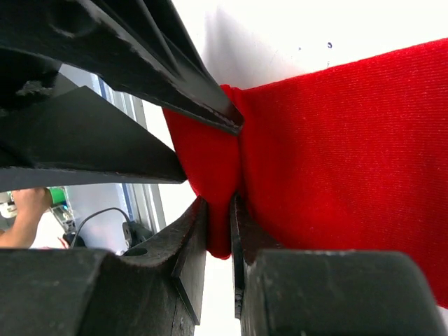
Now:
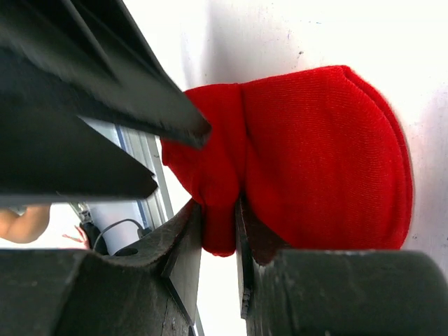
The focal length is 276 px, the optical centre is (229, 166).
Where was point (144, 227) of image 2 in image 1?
[130, 220]
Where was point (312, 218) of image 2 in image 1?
[300, 151]
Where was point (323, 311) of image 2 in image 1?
on the gripper
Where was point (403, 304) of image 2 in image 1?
on the gripper
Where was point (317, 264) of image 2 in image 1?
on the gripper
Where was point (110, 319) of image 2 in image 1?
on the gripper
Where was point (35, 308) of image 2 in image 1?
on the gripper
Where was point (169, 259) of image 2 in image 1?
on the gripper
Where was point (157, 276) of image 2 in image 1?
on the gripper
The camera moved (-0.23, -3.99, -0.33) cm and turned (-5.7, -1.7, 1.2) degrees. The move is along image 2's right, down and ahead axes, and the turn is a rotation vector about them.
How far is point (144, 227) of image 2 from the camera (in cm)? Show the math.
In image 1: (130, 220)
Lens distortion: small
Without the rotation = (130, 220) rotated by (5.7, 1.7, -1.2) degrees = (141, 193)
Disparity in y = 193 - 227 = -34 px
Pixels from centre = 193 - 166 = 27 px
Depth = (focal length · move down - pixels from centre · move ahead) / disparity = (276 · (-3.99) - 27 · (-0.33)) / (-34) = (-1101.24 - (-8.91)) / (-34) = -1092.33 / (-34) = 32.1 cm
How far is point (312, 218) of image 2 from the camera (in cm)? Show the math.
In image 1: (300, 151)
Lens distortion: small
Without the rotation = (300, 151) rotated by (5.7, 1.7, -1.2) degrees = (309, 121)
Disparity in y = 121 - 218 = -97 px
Pixels from centre = 121 - 166 = -45 px
Depth = (focal length · move down - pixels from centre · move ahead) / disparity = (276 · (-3.99) - (-45) · (-0.33)) / (-97) = (-1101.24 - 14.85) / (-97) = -1116.09 / (-97) = 11.5 cm
